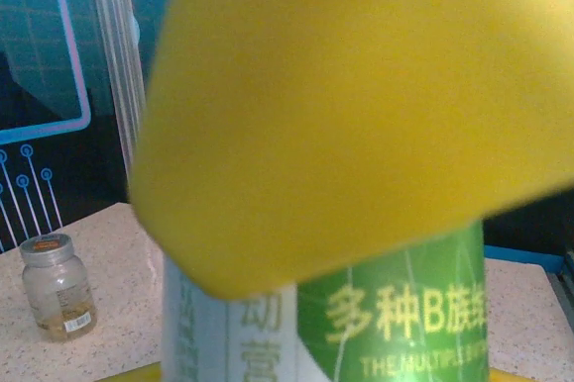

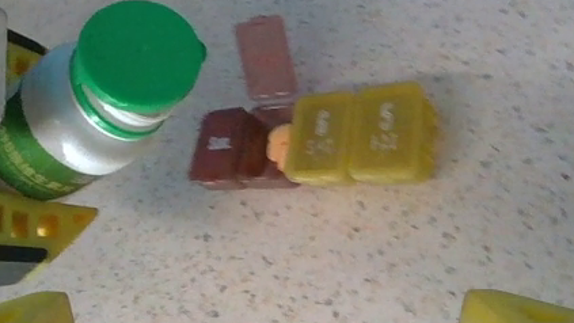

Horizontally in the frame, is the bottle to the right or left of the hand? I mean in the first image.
left
